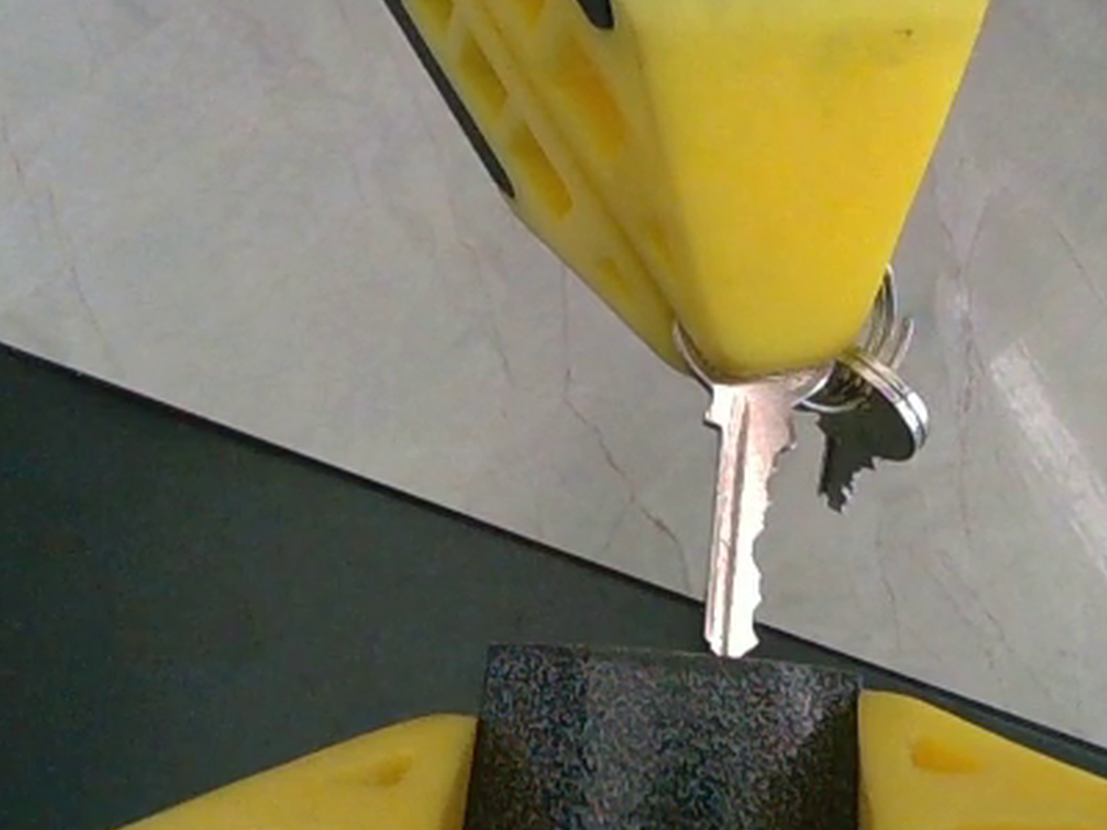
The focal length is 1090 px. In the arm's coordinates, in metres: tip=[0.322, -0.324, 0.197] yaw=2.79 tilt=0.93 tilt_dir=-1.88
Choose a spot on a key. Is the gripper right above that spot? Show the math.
Key: at (886, 427)
Spot straight below the gripper: (654, 771)
Error right in the picture ≈ 0.024 m
Error up in the picture ≈ 0.033 m
Picture right, in the arm's axes = (cos(yaw), sin(yaw)) = (cos(2.79), sin(2.79)) = (-0.939, 0.344)
Picture up, in the arm's axes = (-sin(yaw), cos(yaw)) = (-0.344, -0.939)
Move = error right × picture right + error up × picture up = 0.024 × (-0.939, 0.344) + 0.033 × (-0.344, -0.939) = (-0.034, -0.023) m
Goal = tip + move = (0.322, -0.324) + (-0.034, -0.023) = (0.288, -0.347) m
Distance to move = √((-0.034)² + (-0.023)²) = 0.041 m
Lined up (within 0.02 m)? 0.041 ≥ 0.02, so no
